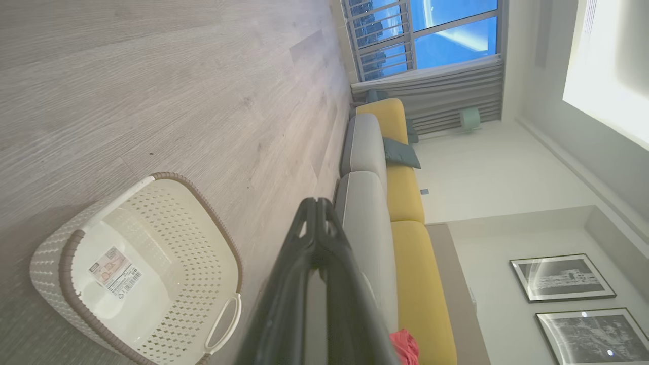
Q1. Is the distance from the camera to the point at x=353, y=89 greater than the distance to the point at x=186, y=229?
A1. yes

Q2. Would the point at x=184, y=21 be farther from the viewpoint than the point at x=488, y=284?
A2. no

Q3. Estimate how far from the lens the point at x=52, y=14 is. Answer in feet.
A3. about 1.3 feet

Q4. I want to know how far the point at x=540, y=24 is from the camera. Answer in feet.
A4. about 10.3 feet

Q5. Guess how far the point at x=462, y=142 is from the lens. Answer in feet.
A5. about 12.1 feet

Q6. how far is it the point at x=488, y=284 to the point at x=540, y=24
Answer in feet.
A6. about 11.4 feet

